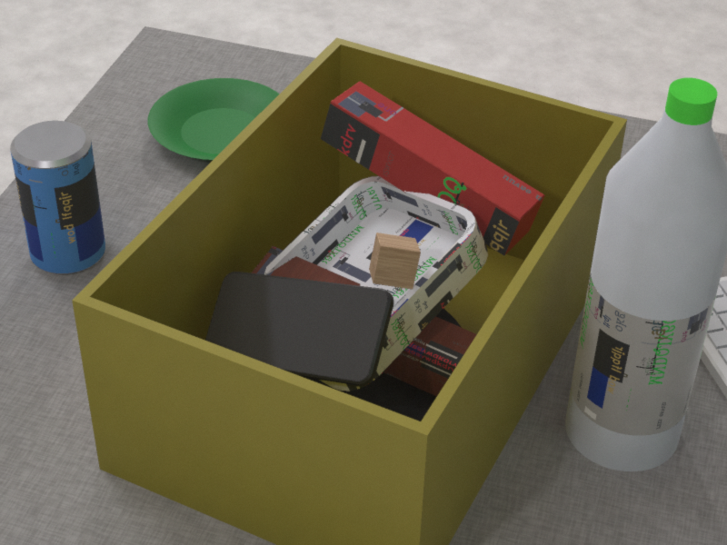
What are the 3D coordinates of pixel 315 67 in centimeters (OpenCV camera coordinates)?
(-4.0, -17.0, 112.2)

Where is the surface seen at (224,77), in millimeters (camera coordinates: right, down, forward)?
(-146, -204, 1418)

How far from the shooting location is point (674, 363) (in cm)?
94.8

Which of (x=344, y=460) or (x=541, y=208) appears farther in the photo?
(x=541, y=208)

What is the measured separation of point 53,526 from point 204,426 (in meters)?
0.15

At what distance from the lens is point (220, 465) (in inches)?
36.79

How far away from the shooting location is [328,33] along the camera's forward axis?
3.00 metres

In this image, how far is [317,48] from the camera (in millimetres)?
2947

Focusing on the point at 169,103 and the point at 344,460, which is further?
the point at 169,103

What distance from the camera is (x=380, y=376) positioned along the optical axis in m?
1.08

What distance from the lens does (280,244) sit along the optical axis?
116.7 centimetres

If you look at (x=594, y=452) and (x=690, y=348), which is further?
(x=594, y=452)

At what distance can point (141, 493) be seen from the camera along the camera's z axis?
0.99 meters

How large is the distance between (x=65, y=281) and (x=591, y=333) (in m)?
0.47

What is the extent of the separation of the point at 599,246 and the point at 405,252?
138mm

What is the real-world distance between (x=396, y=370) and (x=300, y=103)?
24.0 cm

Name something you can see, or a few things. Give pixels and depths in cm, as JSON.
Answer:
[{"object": "phone", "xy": [303, 325], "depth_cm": 96.8}, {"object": "box", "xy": [430, 163], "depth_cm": 103.2}]

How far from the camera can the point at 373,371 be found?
0.93 meters
